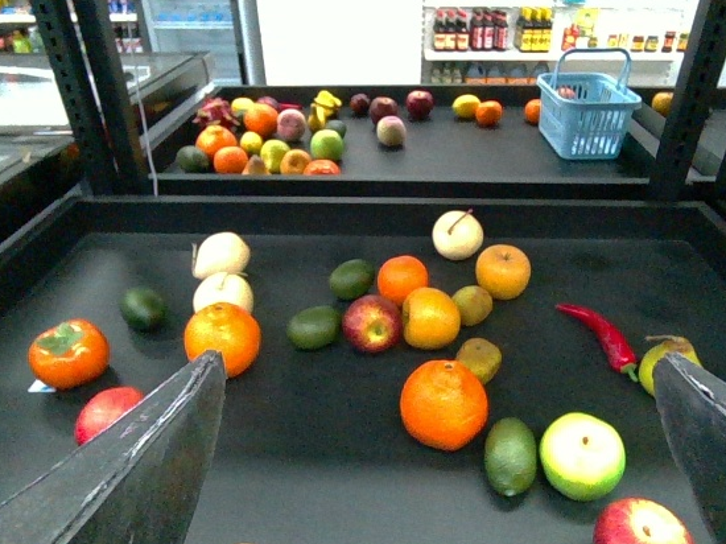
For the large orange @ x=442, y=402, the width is 98 mm.
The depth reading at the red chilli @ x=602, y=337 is 748 mm.
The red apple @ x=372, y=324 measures 82 mm across.
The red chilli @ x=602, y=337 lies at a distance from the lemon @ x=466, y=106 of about 1149 mm.
